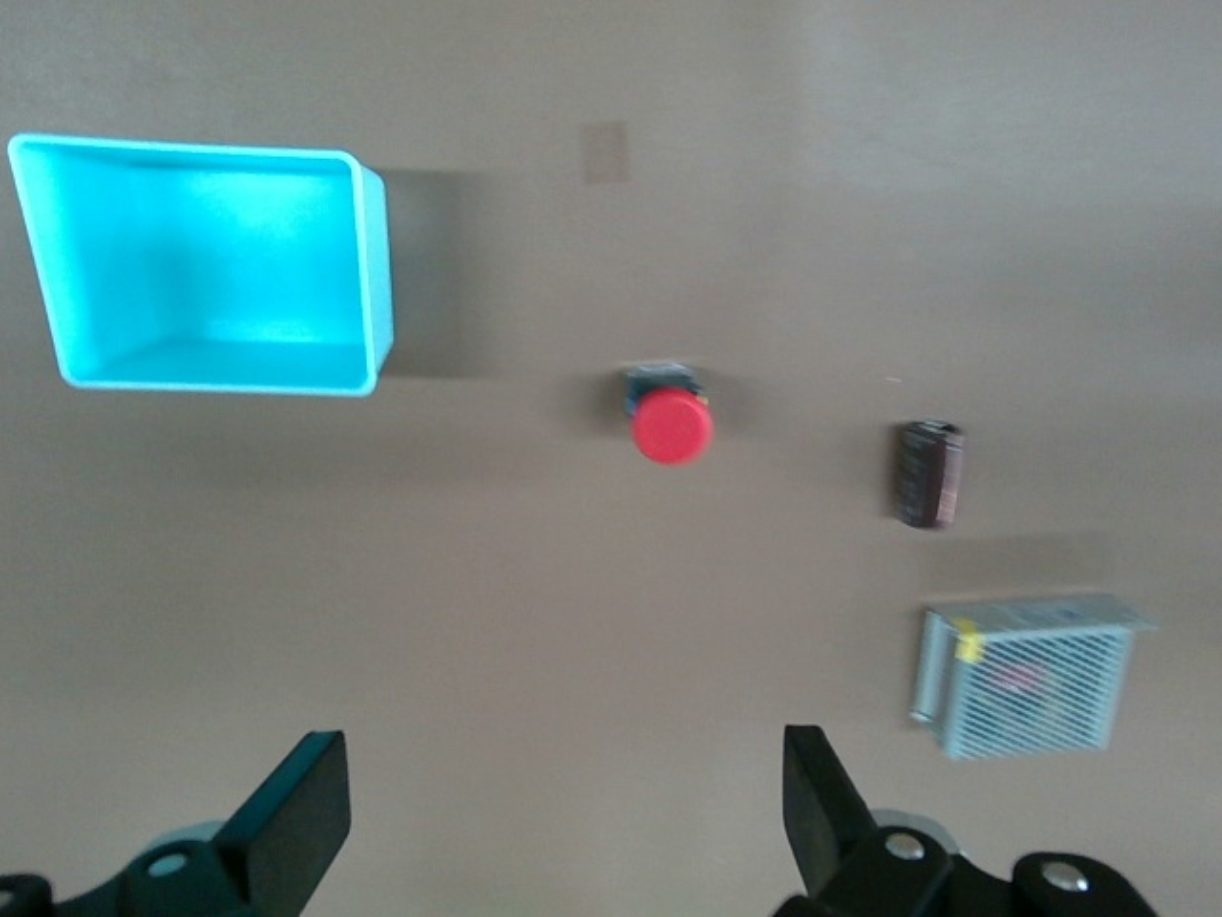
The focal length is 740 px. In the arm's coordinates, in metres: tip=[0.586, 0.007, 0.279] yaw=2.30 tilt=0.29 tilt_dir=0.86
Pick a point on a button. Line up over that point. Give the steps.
Button: at (671, 421)
Going straight down, the gripper lands at: (577, 395)
Offset right in the picture ≈ 0.046 m
Offset up in the picture ≈ 0.008 m (as if seen from straight overhead; perspective puts the point's pixel below the landing spot)
Picture right, in the arm's axes = (cos(yaw), sin(yaw)) = (cos(2.30), sin(2.30)) = (-0.666, 0.746)
Picture up, in the arm's axes = (-sin(yaw), cos(yaw)) = (-0.746, -0.666)
Move = offset right × picture right + offset up × picture up = 0.046 × (-0.666, 0.746) + 0.008 × (-0.746, -0.666) = (-0.037, 0.029) m
Target = tip + move = (0.586, 0.007) + (-0.037, 0.029) = (0.549, 0.036) m
Distance to move = √((-0.037)² + 0.029²) = 0.047 m
Lined up before moving (within 0.02 m)? 0.047 ≥ 0.02, so no
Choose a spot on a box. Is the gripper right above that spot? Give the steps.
Box: at (209, 268)
Going straight down, the gripper lands at: (577, 395)
Offset right in the picture ≈ -0.196 m
Offset up in the picture ≈ 0.077 m
Picture right, in the arm's axes = (cos(yaw), sin(yaw)) = (cos(2.30), sin(2.30)) = (-0.666, 0.746)
Picture up, in the arm's axes = (-sin(yaw), cos(yaw)) = (-0.746, -0.666)
Move = offset right × picture right + offset up × picture up = -0.196 × (-0.666, 0.746) + 0.077 × (-0.746, -0.666) = (0.073, -0.197) m
Target = tip + move = (0.586, 0.007) + (0.073, -0.197) = (0.659, -0.190) m
Distance to move = √(0.073² + (-0.197)²) = 0.210 m
Lined up (within 0.02 m)? 0.210 ≥ 0.02, so no
